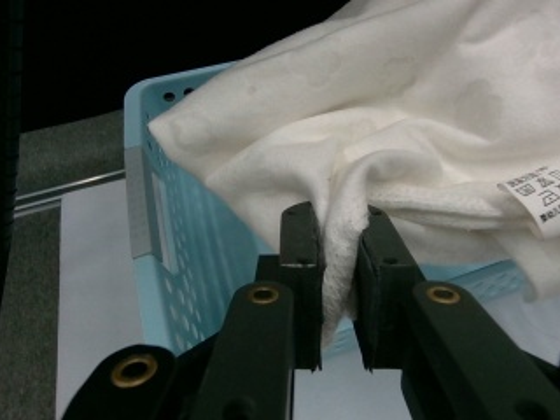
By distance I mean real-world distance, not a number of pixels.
Straight-line distance, the spot at 471,212 to the spot at 441,319? Tell me briefly.
Answer: approx 4 cm
how far apart the spot at 221,121 and the spot at 167,289
Tell me briefly.
Answer: ~11 cm
Which lies at the greater depth: the spot at 161,226 or the spot at 93,203? Tell me briefly.
Answer: The more distant is the spot at 93,203.
What's the distance from my viewpoint to the spot at 167,289? Tell me briefly.
Answer: Estimated at 19 cm.
What's the 3D distance the spot at 161,226 to the spot at 364,385? Tell me briefly.
Answer: Looks like 15 cm.
hey which is further back, the spot at 221,121 or the spot at 441,319
Tell me briefly.
Answer: The spot at 221,121 is the farther one.
How far away does the spot at 364,385 sit from the point where this was shot? Tell me briefly.
Answer: About 22 cm from the camera.
